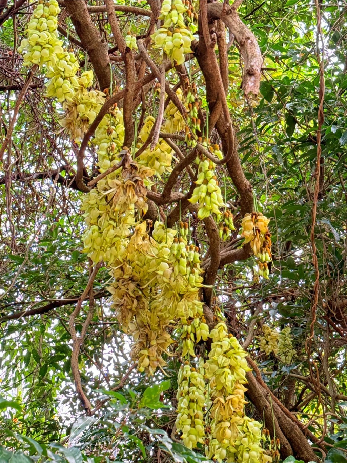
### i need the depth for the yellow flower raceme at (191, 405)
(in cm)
276.7cm

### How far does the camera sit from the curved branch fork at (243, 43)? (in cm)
245.9cm

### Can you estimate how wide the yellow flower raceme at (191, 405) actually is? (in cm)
10.0cm

